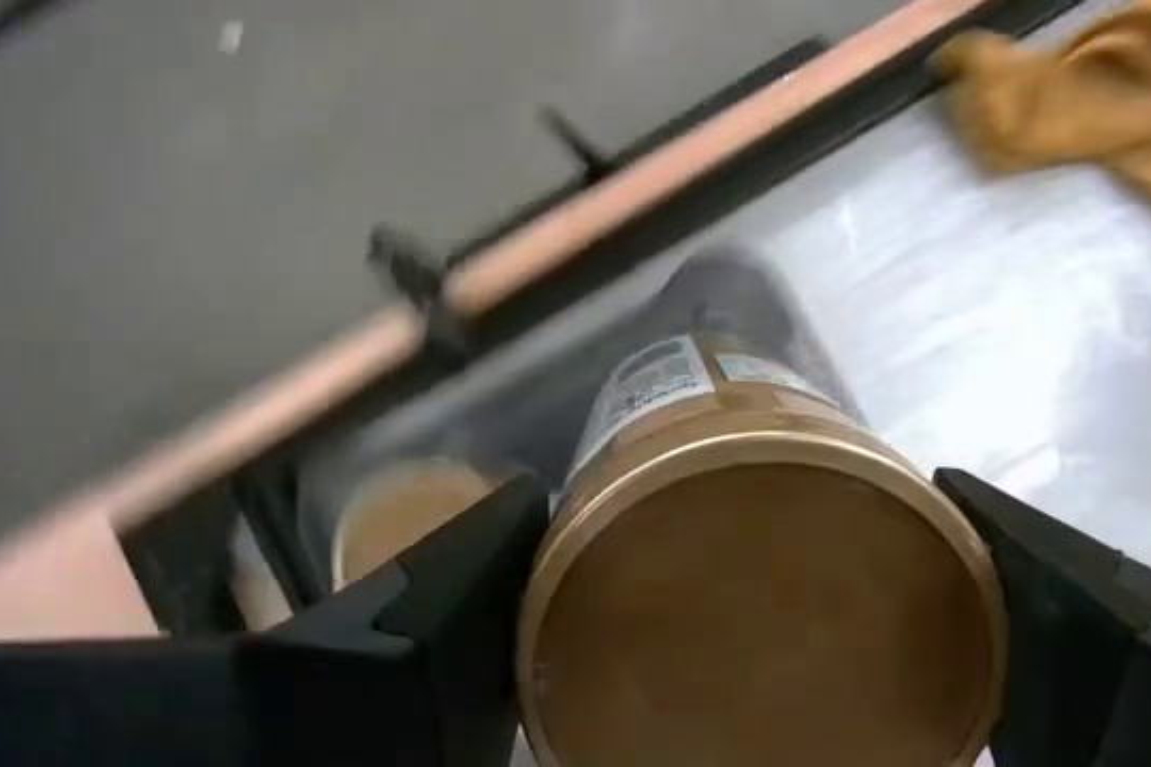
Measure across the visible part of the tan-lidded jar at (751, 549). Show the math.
Physical span ≈ 4.9 cm
Opposite edges: (542, 549), (983, 549)
Span in pixels = 983 − 542 = 441 px
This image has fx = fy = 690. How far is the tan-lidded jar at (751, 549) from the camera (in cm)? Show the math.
Depth = focal length × physical span / span in pixels = 690 × 4.9 / 441 = 7.7 cm
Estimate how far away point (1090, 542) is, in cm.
7.9
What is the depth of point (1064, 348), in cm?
31.9
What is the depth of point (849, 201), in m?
0.332
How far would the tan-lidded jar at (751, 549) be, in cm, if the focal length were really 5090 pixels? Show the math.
Depth = focal length × physical span / span in pixels = 5090 × 4.9 / 441 = 56.6 cm
